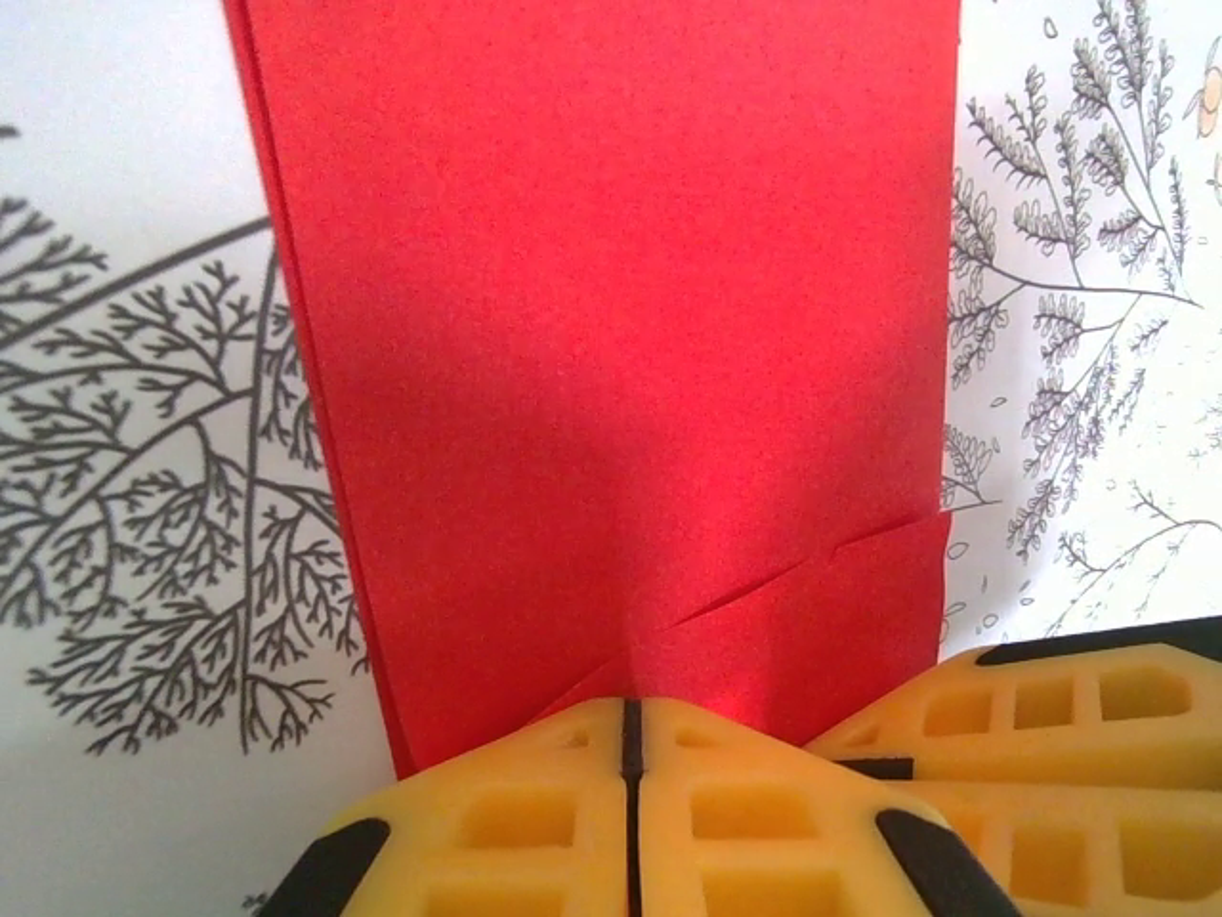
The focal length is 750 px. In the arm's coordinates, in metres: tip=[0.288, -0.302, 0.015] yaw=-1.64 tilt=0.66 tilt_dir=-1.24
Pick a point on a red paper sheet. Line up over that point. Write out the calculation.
Red paper sheet: pixel (617, 249)
Spot straight below the gripper: (623, 725)
Gap right in the picture ≈ -0.001 m
Gap up in the picture ≈ 0.058 m
Picture right, in the arm's axes = (cos(yaw), sin(yaw)) = (cos(-1.64), sin(-1.64)) = (-0.069, -0.998)
Picture up, in the arm's axes = (-sin(yaw), cos(yaw)) = (0.998, -0.069)
Move = gap right × picture right + gap up × picture up = -0.001 × (-0.069, -0.998) + 0.058 × (0.998, -0.069) = (0.058, -0.003) m
New position = tip + move = (0.288, -0.302) + (0.058, -0.003) = (0.346, -0.305) m
Distance to move = √(0.058² + (-0.003)²) = 0.058 m
Already lined up (within 0.02 m)? 0.058 ≥ 0.02, so no
